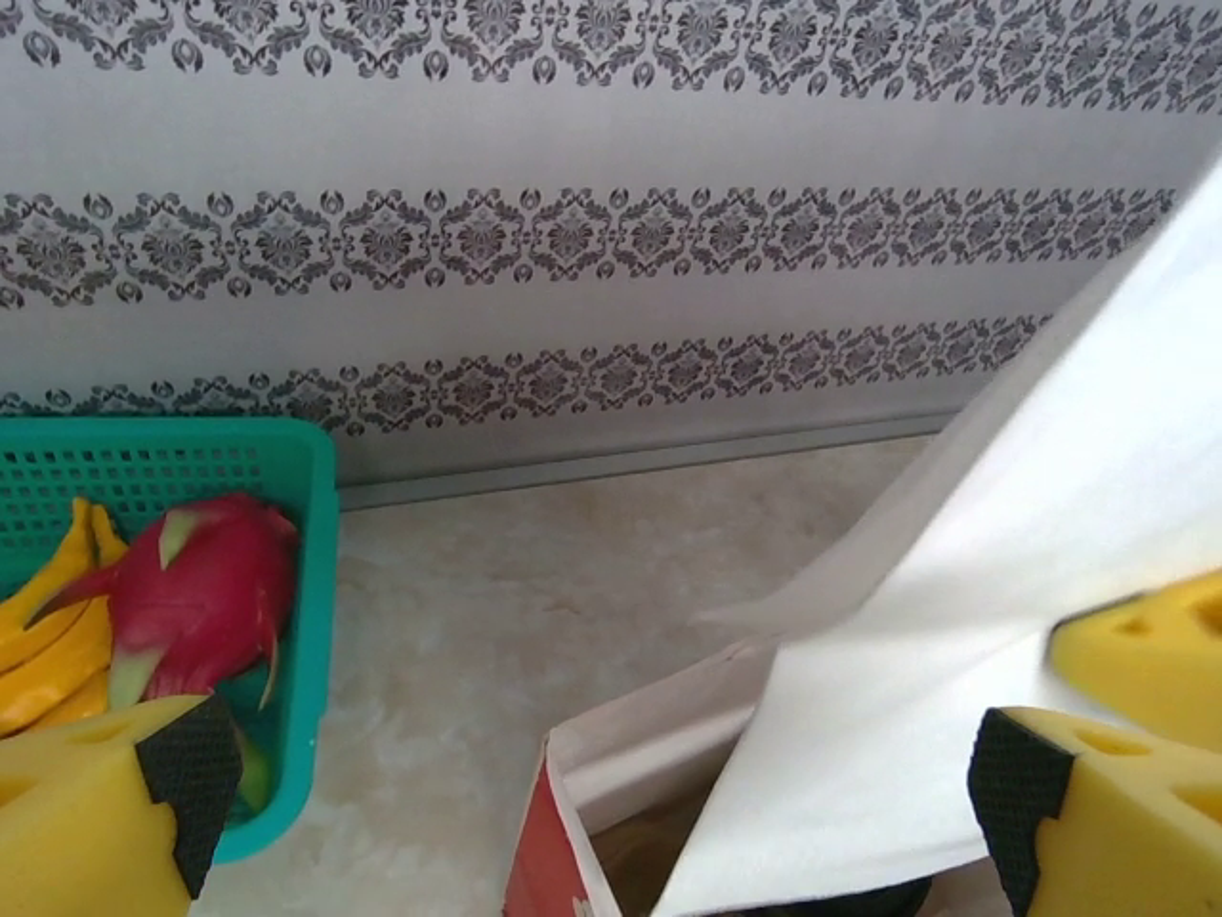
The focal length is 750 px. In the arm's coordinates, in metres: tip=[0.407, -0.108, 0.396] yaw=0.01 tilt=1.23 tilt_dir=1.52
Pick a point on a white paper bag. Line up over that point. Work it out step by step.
White paper bag: at (1066, 497)
Spot straight below the gripper: below the image
Error right in the image ≈ 0.064 m
Error up in the image ≈ 0.031 m
Image right, in the arm's axes = (cos(yaw), sin(yaw)) = (cos(0.01), sin(0.01)) = (1.000, 0.010)
Image up, in the arm's axes = (-sin(yaw), cos(yaw)) = (-0.010, 1.000)
Move = error right * image right + error up * image up = 0.064 * (1.000, 0.010) + 0.031 * (-0.010, 1.000) = (0.064, 0.032) m
New position = tip + move = (0.407, -0.108) + (0.064, 0.032) = (0.471, -0.076) m
Distance to move = sqrt(0.064^2 + 0.032^2) = 0.072 m
Lined up already (within 0.02 m)? 0.072 >= 0.02, so no
